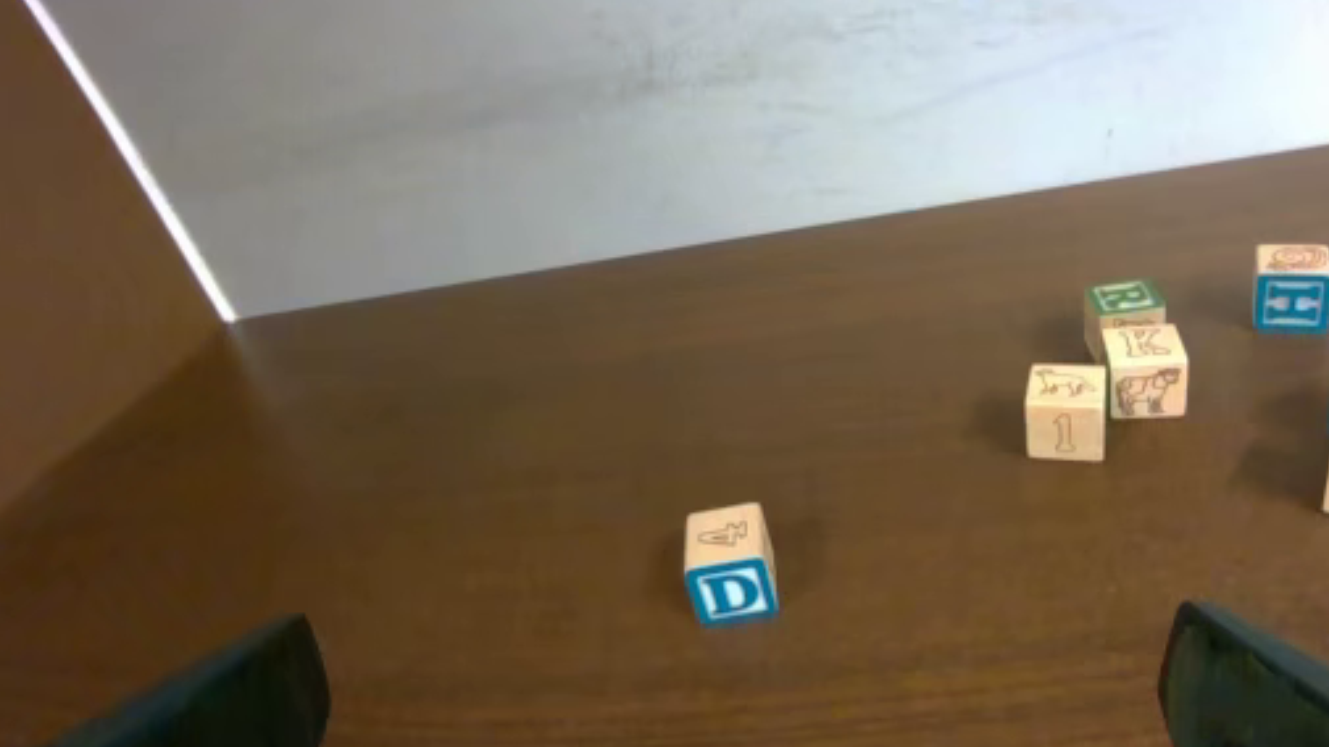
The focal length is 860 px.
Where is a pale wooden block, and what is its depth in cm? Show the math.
Position in the image: (1067, 387)
Opposite edges: (1064, 366), (1064, 458)
Span in the image = 458 − 366 = 92 px
Actual span ≈ 3.8 cm
Distance from the camera = focal length × actual span ÷ span in the image = 860 × 3.8 ÷ 92 = 35.5 cm
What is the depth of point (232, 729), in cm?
7.9
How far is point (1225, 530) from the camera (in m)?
0.308
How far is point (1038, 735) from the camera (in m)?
0.257
